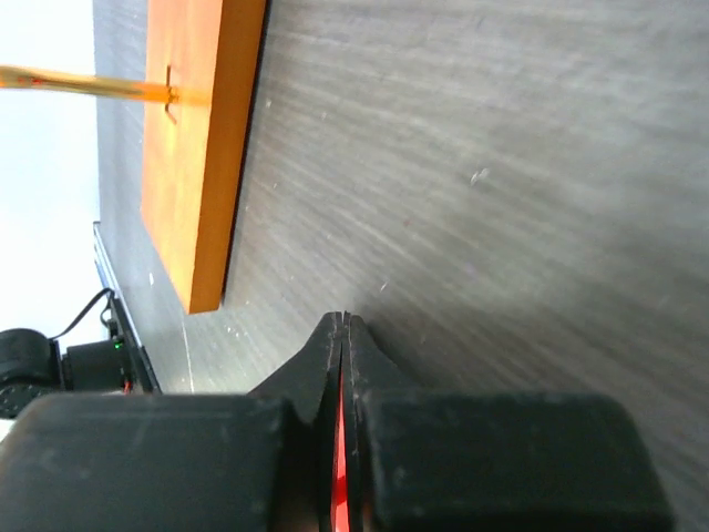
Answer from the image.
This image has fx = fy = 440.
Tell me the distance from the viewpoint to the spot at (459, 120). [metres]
about 0.109 metres
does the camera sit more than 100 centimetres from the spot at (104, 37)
nope
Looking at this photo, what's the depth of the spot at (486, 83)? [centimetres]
about 10.2 centimetres
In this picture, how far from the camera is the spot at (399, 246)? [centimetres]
about 13.2 centimetres
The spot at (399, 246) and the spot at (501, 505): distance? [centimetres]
about 10.5 centimetres
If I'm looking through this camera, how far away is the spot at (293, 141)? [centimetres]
about 17.5 centimetres
